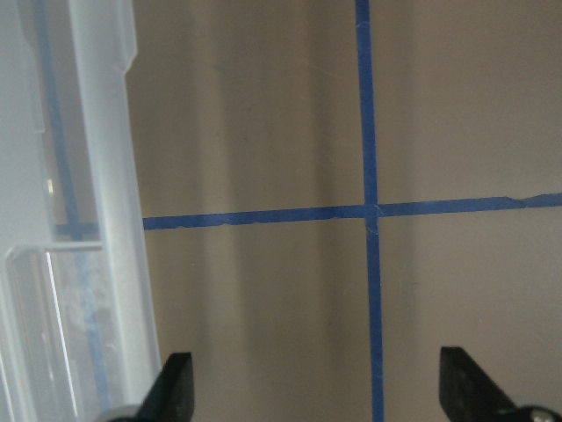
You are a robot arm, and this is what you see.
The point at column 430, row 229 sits 0.32 m from the camera.
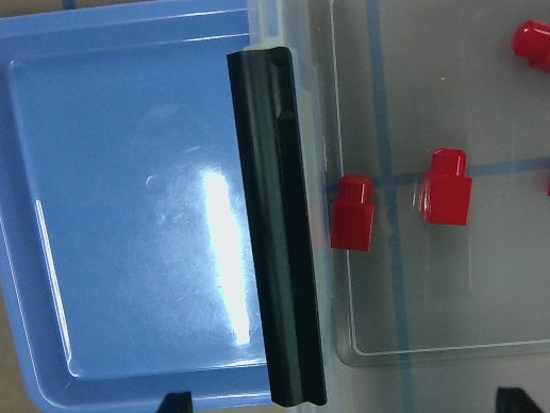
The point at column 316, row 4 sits 0.37 m from the camera.
